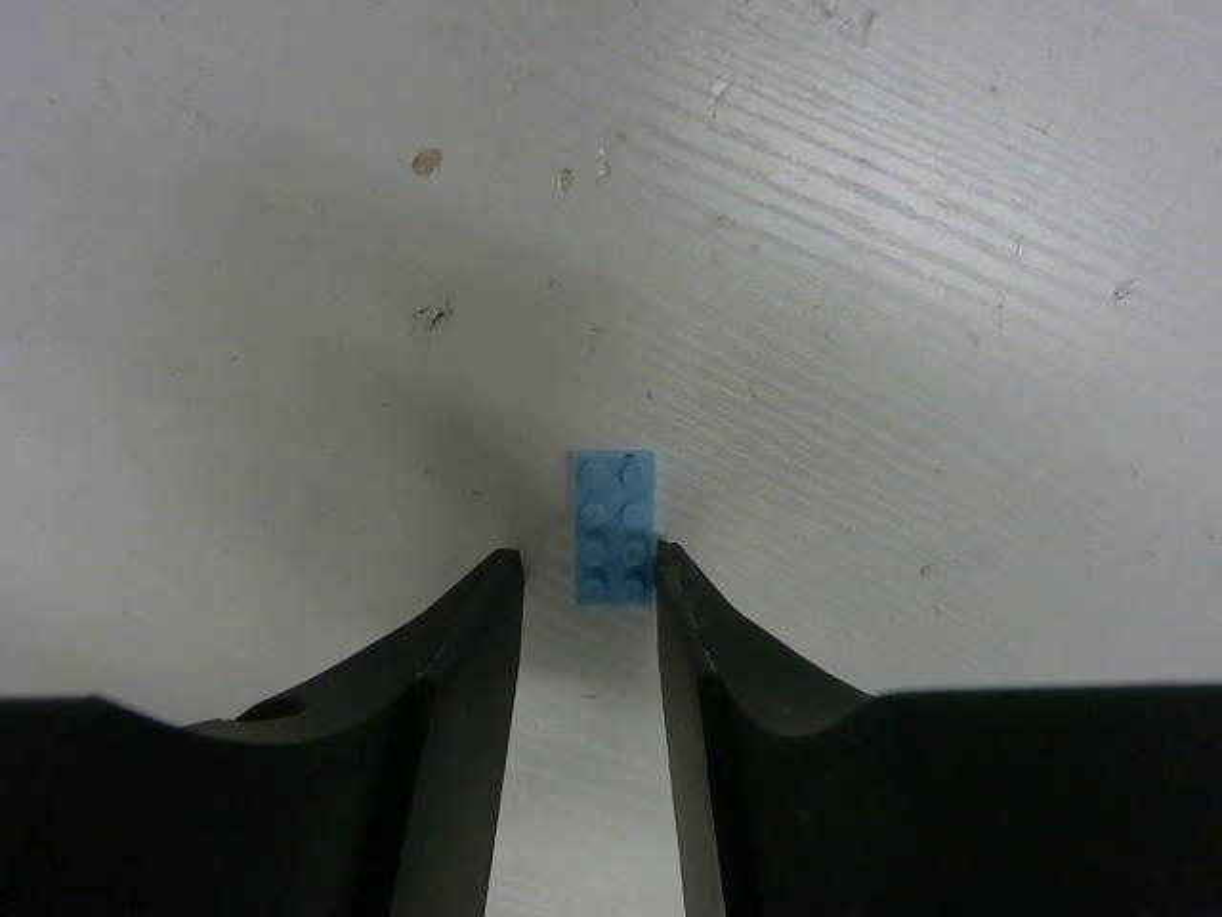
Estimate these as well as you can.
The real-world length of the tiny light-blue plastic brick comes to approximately 3 centimeters.
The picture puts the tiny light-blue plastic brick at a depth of 15 centimeters.
